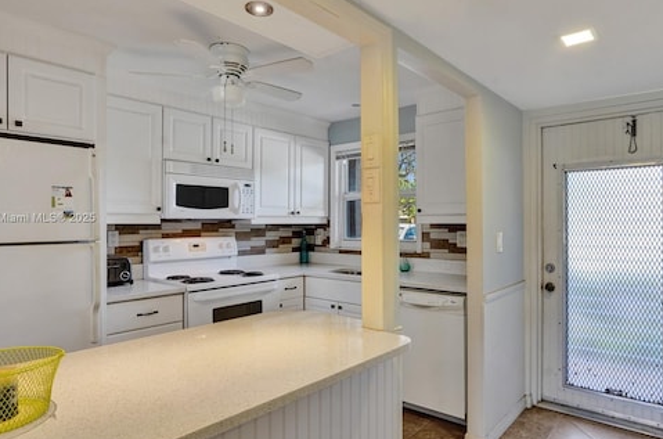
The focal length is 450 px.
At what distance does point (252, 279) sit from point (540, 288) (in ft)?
6.99

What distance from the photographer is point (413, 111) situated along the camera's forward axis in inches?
147

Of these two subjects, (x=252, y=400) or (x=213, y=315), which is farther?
(x=213, y=315)

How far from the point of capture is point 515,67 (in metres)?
2.36

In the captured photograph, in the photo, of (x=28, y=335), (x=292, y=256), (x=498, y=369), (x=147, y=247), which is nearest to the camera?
(x=28, y=335)

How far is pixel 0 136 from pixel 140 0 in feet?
3.05

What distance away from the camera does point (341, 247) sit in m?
4.36

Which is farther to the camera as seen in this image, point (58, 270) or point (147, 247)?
point (147, 247)

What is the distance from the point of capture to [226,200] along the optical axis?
3.61 m

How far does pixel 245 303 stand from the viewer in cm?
336

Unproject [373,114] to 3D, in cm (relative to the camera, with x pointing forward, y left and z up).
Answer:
(187, -18, 44)

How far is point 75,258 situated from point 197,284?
2.76 feet

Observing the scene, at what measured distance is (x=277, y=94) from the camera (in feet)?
8.97

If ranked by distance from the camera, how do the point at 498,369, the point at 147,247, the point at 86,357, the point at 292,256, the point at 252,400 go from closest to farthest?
the point at 252,400 → the point at 86,357 → the point at 498,369 → the point at 147,247 → the point at 292,256

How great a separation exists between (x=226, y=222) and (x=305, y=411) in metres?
2.74

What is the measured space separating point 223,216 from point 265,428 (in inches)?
97.7

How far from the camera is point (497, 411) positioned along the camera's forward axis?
2842 millimetres

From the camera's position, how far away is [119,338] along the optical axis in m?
2.68

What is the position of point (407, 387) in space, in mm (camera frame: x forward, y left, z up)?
(3187, -549, -1196)

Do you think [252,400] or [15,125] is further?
[15,125]

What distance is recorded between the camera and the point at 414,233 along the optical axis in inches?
148

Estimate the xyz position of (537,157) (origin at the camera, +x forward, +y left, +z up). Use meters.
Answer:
(3.21, -1.52, 0.46)

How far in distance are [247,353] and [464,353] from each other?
70.8 inches
